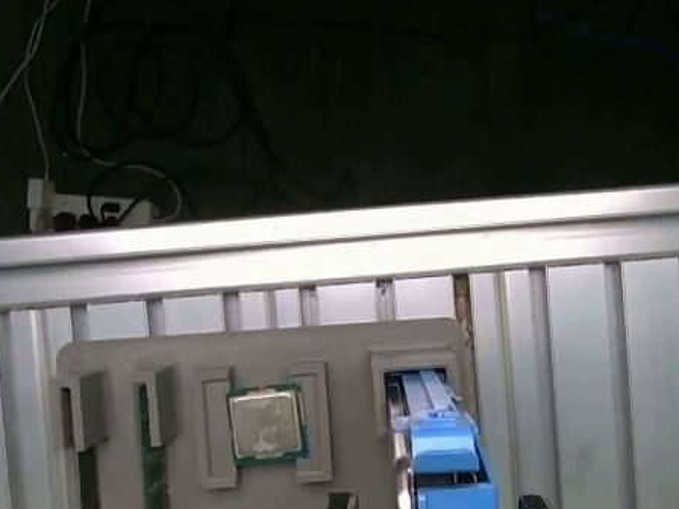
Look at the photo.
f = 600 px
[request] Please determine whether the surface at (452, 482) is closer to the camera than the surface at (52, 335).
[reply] Yes
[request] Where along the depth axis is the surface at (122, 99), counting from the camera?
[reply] Approx. 1.203 meters
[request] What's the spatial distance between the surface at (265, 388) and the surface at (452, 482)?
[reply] Approx. 0.156 meters
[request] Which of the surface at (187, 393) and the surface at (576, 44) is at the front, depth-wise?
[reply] The surface at (187, 393)
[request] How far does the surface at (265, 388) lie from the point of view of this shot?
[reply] Approx. 0.296 meters
